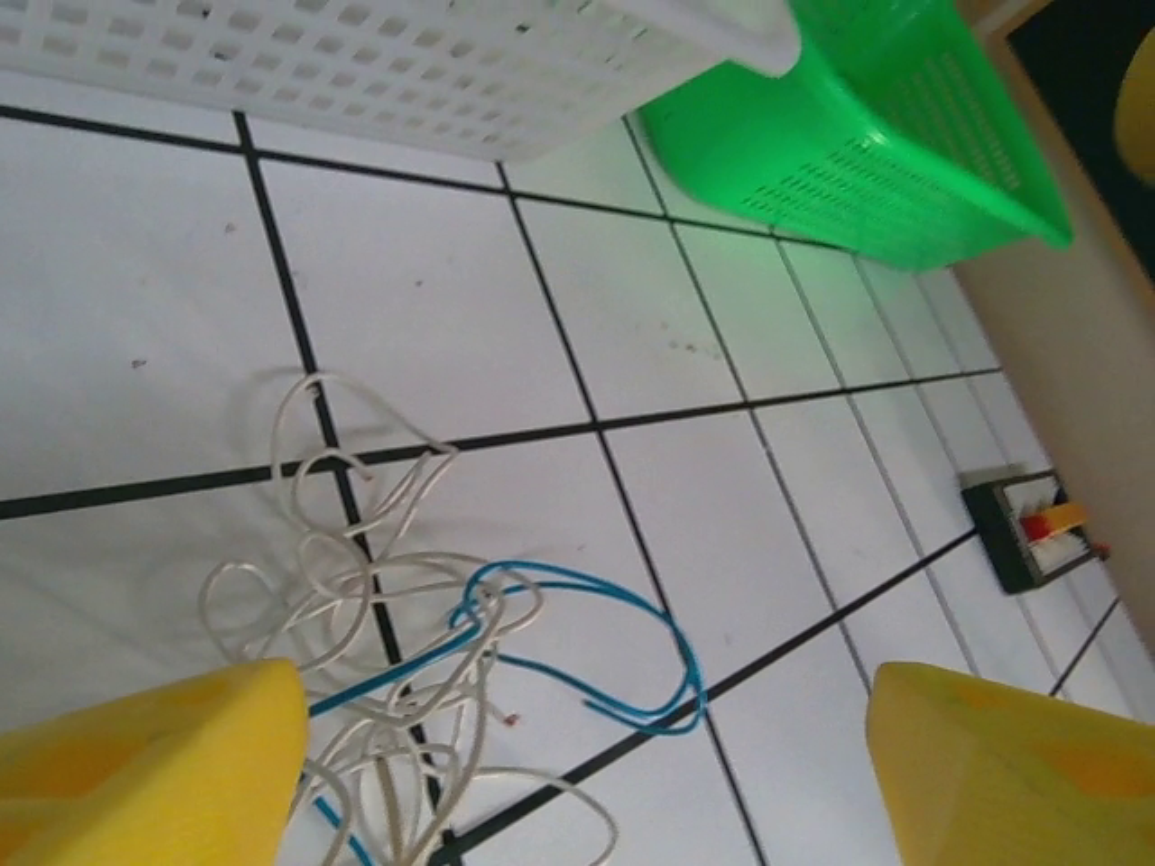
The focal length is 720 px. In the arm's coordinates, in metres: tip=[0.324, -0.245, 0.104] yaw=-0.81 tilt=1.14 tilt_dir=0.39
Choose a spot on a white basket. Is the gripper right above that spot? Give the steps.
White basket: at (495, 80)
Going straight down, the gripper lands at: (322, 764)
Offset right in the image ≈ -0.003 m
Offset up in the image ≈ 0.181 m
Image right, in the arm's axes = (cos(yaw), sin(yaw)) = (cos(-0.81), sin(-0.81)) = (0.689, -0.724)
Image up, in the arm's axes = (-sin(yaw), cos(yaw)) = (0.724, 0.689)
Move = offset right × image right + offset up × image up = -0.003 × (0.689, -0.724) + 0.181 × (0.724, 0.689) = (0.129, 0.127) m
Goal = tip + move = (0.324, -0.245) + (0.129, 0.127) = (0.453, -0.118) m
Length of the move = √(0.129² + 0.127²) = 0.181 m
Lined up (within 0.02 m)? 0.181 ≥ 0.02, so no
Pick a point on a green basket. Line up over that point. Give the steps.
Green basket: at (892, 152)
Going straight down, the gripper lands at: (322, 764)
Offset right in the image ≈ 0.163 m
Offset up in the image ≈ 0.240 m
Image right, in the arm's axes = (cos(yaw), sin(yaw)) = (cos(-0.81), sin(-0.81)) = (0.689, -0.724)
Image up, in the arm's axes = (-sin(yaw), cos(yaw)) = (0.724, 0.689)
Move = offset right × image right + offset up × image up = 0.163 × (0.689, -0.724) + 0.240 × (0.724, 0.689) = (0.286, 0.047) m
Goal = tip + move = (0.324, -0.245) + (0.286, 0.047) = (0.610, -0.198) m
Length of the move = √(0.286² + 0.047²) = 0.290 m
Lined up before moving (within 0.02 m)? 0.290 ≥ 0.02, so no
